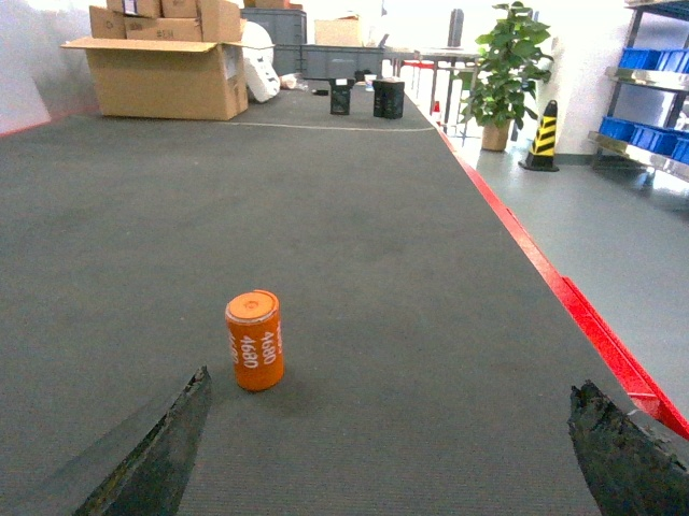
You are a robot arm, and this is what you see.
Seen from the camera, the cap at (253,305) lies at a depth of 35 cm.
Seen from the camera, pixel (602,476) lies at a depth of 9 cm.
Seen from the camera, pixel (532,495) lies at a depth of 30 cm.
